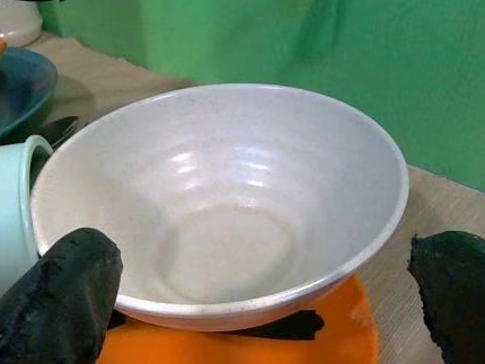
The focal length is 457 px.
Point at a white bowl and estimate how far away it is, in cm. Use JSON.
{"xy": [216, 209], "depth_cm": 23.5}
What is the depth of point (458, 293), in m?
0.08
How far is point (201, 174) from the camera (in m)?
0.24
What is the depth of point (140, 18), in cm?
41.2
